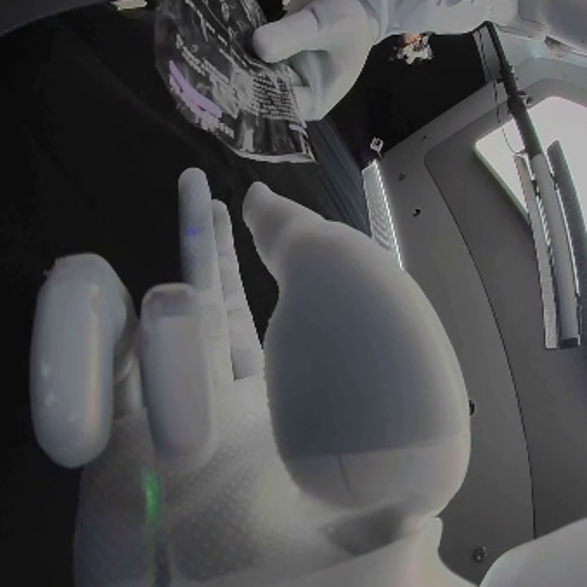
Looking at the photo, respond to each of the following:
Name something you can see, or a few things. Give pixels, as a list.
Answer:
- packet (222, 47)

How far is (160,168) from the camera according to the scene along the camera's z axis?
525 mm

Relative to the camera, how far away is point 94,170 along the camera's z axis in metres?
0.37

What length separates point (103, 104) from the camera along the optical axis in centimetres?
40.0

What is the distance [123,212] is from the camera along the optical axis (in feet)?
1.38

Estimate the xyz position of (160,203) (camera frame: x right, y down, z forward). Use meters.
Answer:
(-0.334, -0.179, 0.507)

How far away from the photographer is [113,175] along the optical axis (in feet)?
1.35

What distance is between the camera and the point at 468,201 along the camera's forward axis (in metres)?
1.68

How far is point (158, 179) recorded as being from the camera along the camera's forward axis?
515 millimetres

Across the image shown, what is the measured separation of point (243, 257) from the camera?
0.71m

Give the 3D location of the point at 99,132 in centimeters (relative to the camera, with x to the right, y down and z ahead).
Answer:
(-47.3, -31.0, 38.8)
